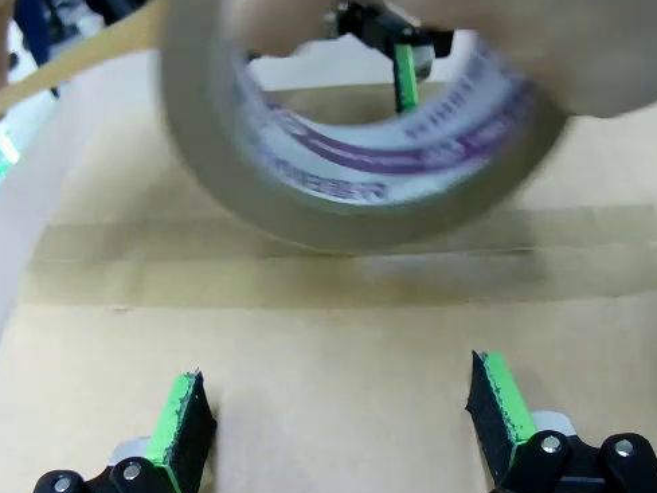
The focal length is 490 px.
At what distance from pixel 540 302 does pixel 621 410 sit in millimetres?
52

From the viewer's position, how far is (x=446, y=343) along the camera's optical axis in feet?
0.526

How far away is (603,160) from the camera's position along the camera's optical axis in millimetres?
208

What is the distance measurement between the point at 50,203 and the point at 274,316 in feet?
1.103

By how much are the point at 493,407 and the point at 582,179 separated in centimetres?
13.7

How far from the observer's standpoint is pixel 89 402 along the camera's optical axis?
159 millimetres

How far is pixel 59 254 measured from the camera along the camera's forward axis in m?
0.208

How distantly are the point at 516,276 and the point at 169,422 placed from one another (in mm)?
130

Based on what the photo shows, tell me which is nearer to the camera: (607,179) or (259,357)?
(259,357)

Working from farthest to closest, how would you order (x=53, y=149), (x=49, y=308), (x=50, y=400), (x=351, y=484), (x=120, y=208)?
(x=53, y=149) > (x=120, y=208) > (x=49, y=308) > (x=50, y=400) > (x=351, y=484)

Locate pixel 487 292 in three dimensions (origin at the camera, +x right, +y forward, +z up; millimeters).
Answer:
(58, 171, -16)

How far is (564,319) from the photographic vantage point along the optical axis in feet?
0.504

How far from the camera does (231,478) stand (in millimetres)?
138

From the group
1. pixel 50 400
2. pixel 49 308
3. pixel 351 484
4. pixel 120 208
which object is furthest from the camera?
pixel 120 208

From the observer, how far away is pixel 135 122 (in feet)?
0.886

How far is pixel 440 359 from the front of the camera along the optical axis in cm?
15.6

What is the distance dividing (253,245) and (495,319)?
0.099 metres

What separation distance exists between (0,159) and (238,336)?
0.651 metres

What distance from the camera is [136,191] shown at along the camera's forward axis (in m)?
0.229

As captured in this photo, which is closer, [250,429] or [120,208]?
[250,429]

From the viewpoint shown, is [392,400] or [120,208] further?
[120,208]

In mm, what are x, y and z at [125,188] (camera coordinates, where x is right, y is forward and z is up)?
(-102, 231, 30)

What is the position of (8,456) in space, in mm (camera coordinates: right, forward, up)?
(-121, 145, -79)
